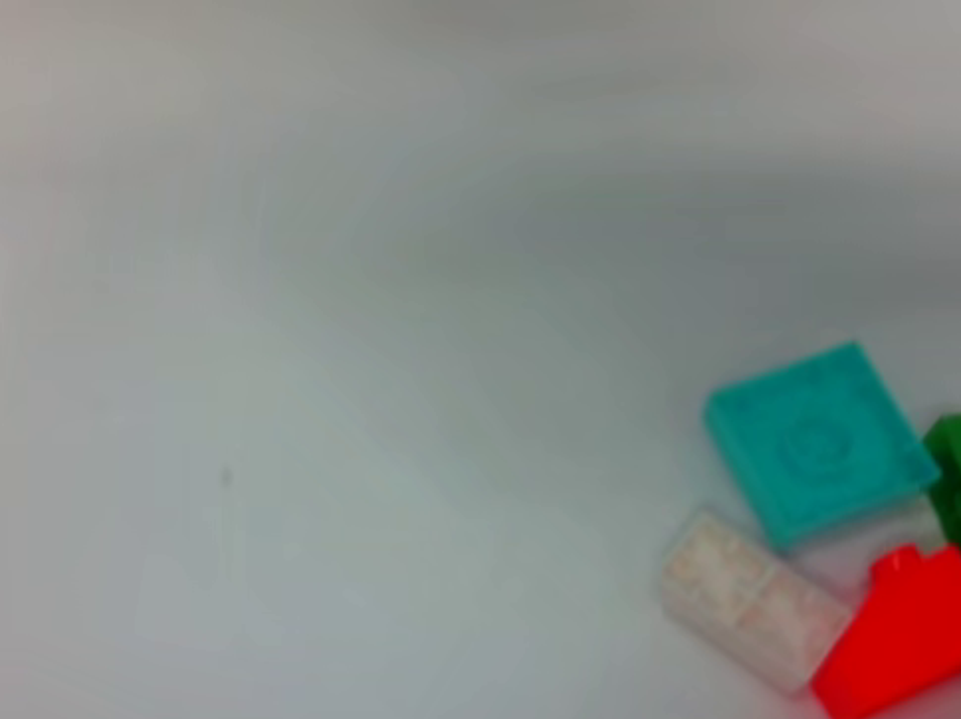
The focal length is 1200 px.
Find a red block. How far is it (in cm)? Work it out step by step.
Position in the image: (930, 622)
Opposite edges: (871, 591), (931, 684)
Size in the image = sqrt((931 - 871)^2 + (684 - 591)^2) = 111 px
Actual size ≈ 1.8 cm
Distance = focal length * actual size / size in the image = 1200 * 1.8 / 111 = 19.5 cm
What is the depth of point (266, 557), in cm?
23.0
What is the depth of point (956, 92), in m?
0.272
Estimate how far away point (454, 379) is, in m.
0.245
